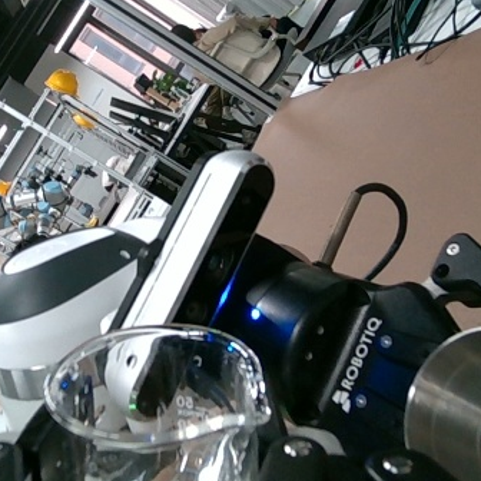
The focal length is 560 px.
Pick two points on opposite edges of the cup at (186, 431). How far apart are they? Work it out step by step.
Real span: about 4.1 cm
Edge pixels: (69, 431), (256, 431)
Span in the image = 256 - 69 = 187 px
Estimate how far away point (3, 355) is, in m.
0.30
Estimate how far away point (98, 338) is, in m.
0.15
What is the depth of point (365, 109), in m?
0.84
